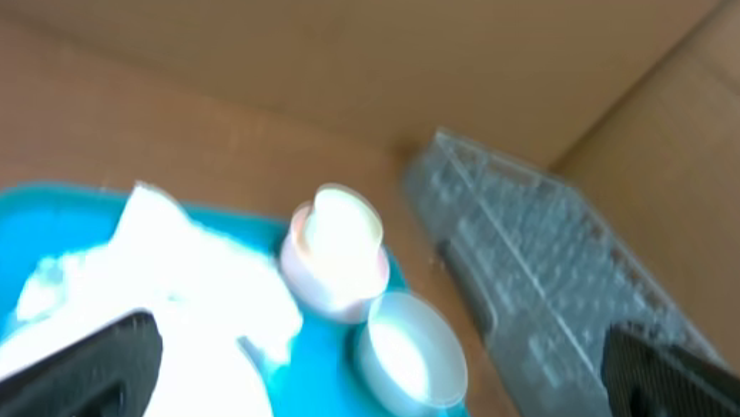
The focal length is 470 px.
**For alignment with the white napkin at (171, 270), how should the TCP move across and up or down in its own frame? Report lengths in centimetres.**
Left by 17.7 cm and down by 17.2 cm

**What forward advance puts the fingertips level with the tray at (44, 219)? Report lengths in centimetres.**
Approximately 24.3 cm

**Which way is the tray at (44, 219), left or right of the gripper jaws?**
Left

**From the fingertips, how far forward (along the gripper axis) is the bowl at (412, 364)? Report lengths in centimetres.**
Approximately 27.9 cm

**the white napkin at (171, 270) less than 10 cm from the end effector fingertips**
Nope

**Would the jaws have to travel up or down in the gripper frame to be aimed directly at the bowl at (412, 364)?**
Down

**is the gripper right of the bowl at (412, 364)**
Nope

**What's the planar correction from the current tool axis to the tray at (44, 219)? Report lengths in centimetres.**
Left by 27.2 cm and down by 12.4 cm

